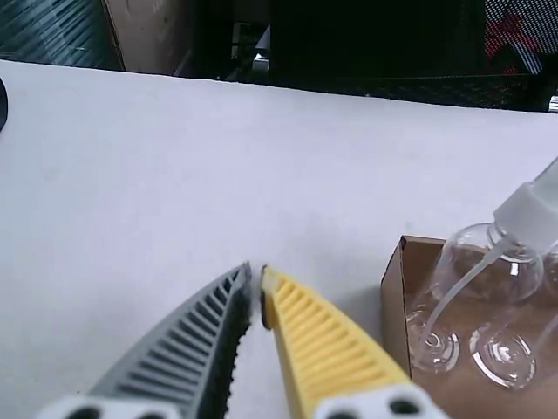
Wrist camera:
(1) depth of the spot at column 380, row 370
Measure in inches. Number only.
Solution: 3.4
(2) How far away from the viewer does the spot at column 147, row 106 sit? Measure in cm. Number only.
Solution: 36.3
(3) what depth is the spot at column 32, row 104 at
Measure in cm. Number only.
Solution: 34.8
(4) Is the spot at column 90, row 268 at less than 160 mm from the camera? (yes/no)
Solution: No.
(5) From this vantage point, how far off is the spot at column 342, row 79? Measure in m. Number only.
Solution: 0.606
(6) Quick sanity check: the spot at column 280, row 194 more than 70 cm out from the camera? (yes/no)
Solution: No.
